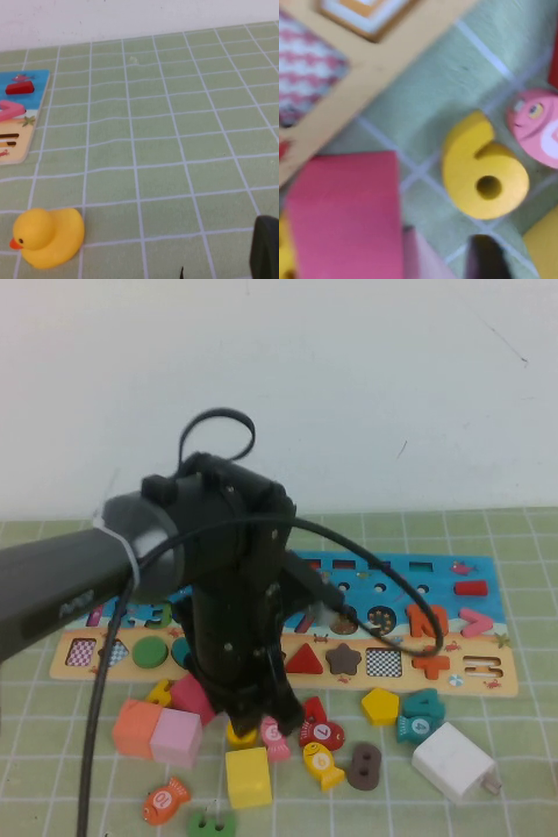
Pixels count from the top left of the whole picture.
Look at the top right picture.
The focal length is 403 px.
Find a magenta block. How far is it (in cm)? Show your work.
Position in the image: (346, 222)
Edge pixels: (288, 227), (400, 221)
Size in the image = √((400 - 288)² + (227 - 221)²) = 112 px
Real size ≈ 3.6 cm
Distance from the camera = focal length · real size / size in the image = 403 · 3.6 / 112 = 13.0 cm
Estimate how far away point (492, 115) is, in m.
0.148
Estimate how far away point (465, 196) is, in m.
0.147
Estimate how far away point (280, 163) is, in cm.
15.1
